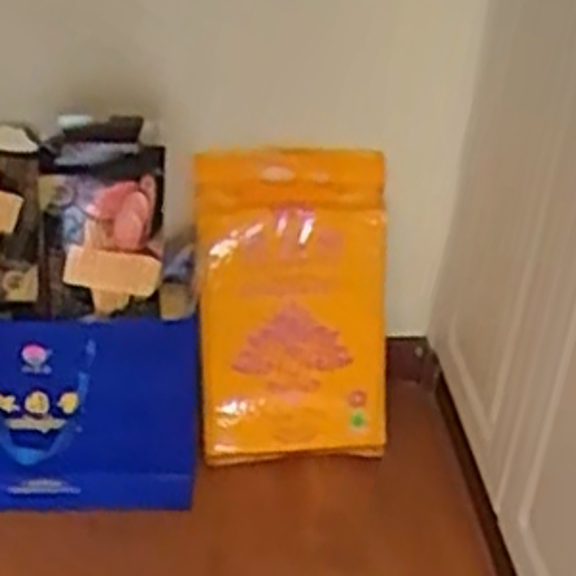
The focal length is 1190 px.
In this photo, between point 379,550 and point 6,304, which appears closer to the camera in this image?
point 6,304

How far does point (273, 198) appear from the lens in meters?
1.444

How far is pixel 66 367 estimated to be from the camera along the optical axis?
1323mm

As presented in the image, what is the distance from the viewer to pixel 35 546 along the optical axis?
55.89 inches

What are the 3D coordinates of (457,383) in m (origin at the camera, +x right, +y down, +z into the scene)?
(0.230, 0.129, 1.607)

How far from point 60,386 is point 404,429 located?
0.506 meters

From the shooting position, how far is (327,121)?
1.502 metres

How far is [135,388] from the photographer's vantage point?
1.351 m

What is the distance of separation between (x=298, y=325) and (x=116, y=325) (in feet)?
0.867

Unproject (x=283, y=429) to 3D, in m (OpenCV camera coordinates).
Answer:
(-0.006, 0.182, 1.536)

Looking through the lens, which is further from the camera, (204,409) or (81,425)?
(204,409)

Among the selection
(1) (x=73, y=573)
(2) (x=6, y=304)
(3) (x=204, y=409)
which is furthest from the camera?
(3) (x=204, y=409)

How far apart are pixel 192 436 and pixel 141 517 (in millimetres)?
124

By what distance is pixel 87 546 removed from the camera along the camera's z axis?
142.4 cm

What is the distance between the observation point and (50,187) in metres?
1.227

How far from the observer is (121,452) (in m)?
1.395

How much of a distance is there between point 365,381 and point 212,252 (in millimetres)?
267

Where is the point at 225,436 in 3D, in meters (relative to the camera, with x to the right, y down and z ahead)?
(-0.081, 0.193, 1.539)

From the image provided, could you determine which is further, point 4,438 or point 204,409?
point 204,409

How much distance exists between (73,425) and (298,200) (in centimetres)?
37.7

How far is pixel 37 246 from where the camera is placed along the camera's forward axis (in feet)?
4.187

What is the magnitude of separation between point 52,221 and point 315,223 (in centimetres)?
34.3

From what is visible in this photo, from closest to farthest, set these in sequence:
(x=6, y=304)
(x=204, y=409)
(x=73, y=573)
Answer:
(x=6, y=304)
(x=73, y=573)
(x=204, y=409)
